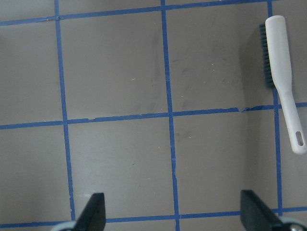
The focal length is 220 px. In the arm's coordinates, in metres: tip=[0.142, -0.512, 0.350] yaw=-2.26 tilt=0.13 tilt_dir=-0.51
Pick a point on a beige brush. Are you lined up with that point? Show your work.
Beige brush: at (281, 72)
Going straight down, the gripper lands at: (164, 144)
Gap right in the image ≈ 0.234 m
Gap up in the image ≈ 0.146 m
Image right, in the arm's axes = (cos(yaw), sin(yaw)) = (cos(-2.26), sin(-2.26)) = (-0.636, -0.772)
Image up, in the arm's axes = (-sin(yaw), cos(yaw)) = (0.772, -0.636)
Move = gap right × image right + gap up × image up = 0.234 × (-0.636, -0.772) + 0.146 × (0.772, -0.636) = (-0.036, -0.274) m
New position = tip + move = (0.142, -0.512) + (-0.036, -0.274) = (0.106, -0.786) m
Distance to move = √((-0.036)² + (-0.274)²) = 0.276 m
Lined up (within 0.02 m)? 0.276 ≥ 0.02, so no
